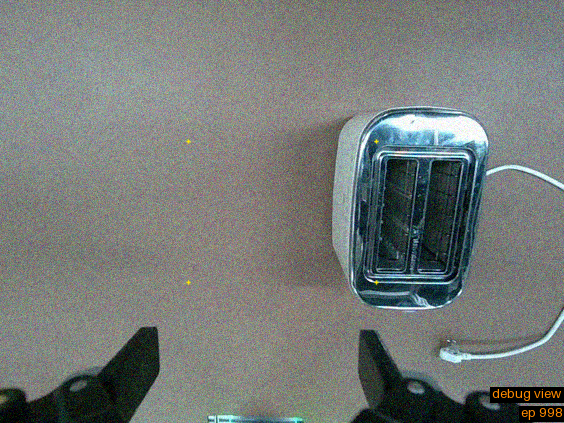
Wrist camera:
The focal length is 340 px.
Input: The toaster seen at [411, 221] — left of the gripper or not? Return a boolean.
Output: False
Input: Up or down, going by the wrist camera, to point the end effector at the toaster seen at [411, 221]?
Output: up
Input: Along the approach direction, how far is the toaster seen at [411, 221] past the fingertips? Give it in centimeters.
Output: 24.6
